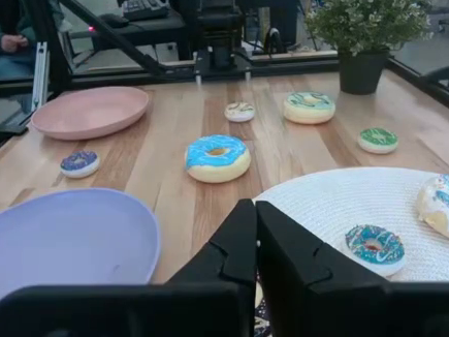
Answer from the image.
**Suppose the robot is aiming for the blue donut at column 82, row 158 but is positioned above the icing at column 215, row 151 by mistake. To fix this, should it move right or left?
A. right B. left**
B.

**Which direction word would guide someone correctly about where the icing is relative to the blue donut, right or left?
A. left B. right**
B.

